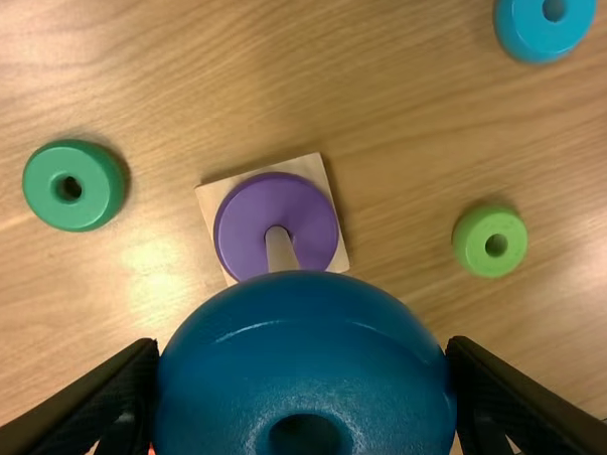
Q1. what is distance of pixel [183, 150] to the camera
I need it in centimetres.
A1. about 25.9 centimetres

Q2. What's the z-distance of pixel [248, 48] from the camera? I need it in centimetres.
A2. about 25.0 centimetres

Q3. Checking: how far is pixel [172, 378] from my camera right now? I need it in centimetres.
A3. about 7.6 centimetres

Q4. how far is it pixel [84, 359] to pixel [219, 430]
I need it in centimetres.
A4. about 25.9 centimetres

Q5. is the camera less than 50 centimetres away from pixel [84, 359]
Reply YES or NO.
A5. YES

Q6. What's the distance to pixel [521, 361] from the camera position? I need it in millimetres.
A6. about 331 millimetres

